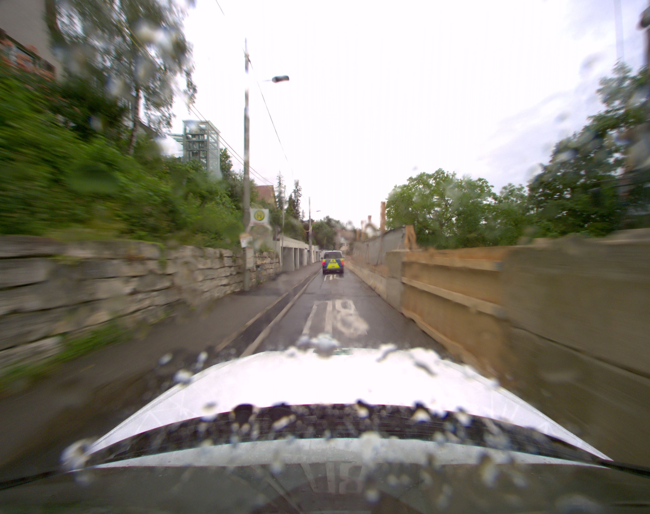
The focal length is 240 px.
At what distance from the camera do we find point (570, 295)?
1850mm

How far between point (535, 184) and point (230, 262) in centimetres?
1975

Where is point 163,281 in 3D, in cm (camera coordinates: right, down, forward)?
(-377, 57, 551)

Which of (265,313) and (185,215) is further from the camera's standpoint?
(185,215)

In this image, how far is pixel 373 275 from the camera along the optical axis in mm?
11787

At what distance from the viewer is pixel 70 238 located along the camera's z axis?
13.0 ft

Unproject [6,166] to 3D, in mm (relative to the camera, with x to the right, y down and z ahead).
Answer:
(-5141, -1400, 3872)

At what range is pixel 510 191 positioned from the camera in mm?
26804

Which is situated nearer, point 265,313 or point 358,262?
point 265,313

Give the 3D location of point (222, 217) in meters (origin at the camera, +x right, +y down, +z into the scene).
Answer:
(-5.21, -1.83, 11.87)

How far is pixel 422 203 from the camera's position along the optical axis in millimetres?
26888

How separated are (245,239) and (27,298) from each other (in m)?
6.78

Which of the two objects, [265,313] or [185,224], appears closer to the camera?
[265,313]

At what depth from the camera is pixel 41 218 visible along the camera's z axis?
371 cm

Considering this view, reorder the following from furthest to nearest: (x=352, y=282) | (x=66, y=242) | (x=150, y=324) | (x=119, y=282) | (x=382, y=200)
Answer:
1. (x=352, y=282)
2. (x=382, y=200)
3. (x=150, y=324)
4. (x=119, y=282)
5. (x=66, y=242)

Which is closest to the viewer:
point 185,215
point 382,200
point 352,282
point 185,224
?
point 185,215

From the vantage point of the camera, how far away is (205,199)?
10.0 metres

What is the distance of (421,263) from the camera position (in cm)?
518

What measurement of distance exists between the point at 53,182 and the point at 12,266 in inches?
106

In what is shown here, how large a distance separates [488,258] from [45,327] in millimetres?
5653

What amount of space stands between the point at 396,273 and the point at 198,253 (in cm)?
577

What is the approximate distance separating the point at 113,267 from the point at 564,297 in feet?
20.4

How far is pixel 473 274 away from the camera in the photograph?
10.9 ft
